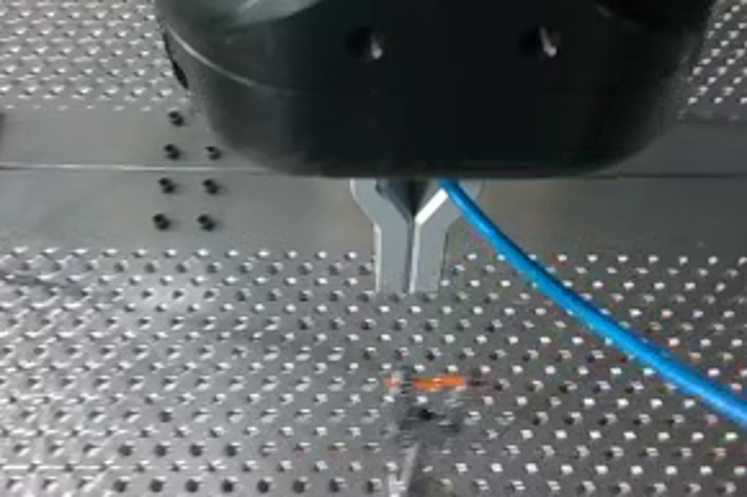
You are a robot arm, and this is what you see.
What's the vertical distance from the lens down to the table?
about 45.3 centimeters
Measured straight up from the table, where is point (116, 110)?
about 0.0 centimeters
